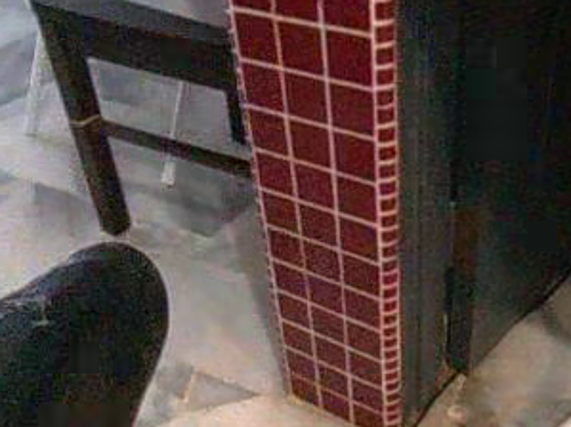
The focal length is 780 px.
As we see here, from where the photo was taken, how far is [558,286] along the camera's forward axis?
1.154 metres

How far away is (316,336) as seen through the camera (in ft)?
3.031

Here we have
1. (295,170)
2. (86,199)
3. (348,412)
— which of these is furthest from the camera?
(86,199)

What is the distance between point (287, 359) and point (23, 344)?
3.081 feet

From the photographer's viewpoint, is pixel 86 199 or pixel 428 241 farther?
pixel 86 199

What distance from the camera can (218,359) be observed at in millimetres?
1102

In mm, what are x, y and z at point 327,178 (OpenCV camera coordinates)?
(41, -34, 750)

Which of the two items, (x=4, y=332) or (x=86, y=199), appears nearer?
(x=4, y=332)

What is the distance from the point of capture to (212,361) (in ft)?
3.620

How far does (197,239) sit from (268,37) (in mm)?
676

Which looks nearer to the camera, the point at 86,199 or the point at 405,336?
the point at 405,336

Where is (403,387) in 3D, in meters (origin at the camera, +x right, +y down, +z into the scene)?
(0.142, 0.210, 0.920)

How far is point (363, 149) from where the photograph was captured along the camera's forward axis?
2.295ft

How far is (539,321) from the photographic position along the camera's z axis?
110.4cm

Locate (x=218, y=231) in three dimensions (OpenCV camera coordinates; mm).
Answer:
(-111, 31, 1332)

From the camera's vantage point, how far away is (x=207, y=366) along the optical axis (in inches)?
43.10

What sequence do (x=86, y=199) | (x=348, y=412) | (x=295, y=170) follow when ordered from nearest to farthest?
1. (x=295, y=170)
2. (x=348, y=412)
3. (x=86, y=199)

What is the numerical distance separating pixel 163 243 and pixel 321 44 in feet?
2.393

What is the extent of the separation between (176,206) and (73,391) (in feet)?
4.387

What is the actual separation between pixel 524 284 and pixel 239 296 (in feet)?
1.400

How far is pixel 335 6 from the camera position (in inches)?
24.82

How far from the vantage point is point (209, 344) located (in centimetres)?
112.8

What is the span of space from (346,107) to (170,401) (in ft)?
1.792
